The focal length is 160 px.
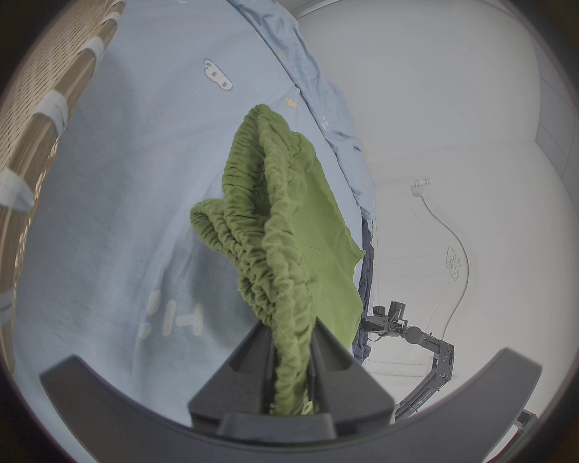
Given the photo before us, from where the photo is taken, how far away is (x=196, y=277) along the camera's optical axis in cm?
10.4

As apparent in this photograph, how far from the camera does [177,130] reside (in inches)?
3.81

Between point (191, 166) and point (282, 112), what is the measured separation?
0.224 meters

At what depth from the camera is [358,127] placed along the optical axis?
4.110 feet

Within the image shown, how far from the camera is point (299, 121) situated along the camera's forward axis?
298 millimetres

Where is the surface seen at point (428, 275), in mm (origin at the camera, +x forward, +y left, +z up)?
(753, -863, -275)

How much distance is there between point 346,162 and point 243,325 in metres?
0.593

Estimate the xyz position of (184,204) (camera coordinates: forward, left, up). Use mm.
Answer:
(102, 78, 20)

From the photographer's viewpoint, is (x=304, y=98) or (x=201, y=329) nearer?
(x=201, y=329)

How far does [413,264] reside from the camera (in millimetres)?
840

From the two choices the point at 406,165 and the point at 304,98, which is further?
the point at 406,165

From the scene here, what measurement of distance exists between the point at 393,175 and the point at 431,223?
0.626 m

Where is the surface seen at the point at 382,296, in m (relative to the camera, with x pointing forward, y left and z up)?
(0.868, -0.600, -0.413)

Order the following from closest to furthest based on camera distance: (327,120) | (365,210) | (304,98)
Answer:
(304,98) → (327,120) → (365,210)

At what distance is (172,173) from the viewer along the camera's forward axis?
0.095 m

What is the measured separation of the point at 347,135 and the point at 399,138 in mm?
1287

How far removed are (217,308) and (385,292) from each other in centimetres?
106.6

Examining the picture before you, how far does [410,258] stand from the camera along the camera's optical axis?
87.0 cm

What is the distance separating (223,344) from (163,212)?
0.384ft

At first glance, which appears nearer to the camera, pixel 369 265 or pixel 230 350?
pixel 230 350

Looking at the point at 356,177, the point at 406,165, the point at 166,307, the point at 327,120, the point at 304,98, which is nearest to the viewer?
the point at 166,307

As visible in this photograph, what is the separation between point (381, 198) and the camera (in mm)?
1205

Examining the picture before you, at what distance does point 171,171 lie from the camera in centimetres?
9.4
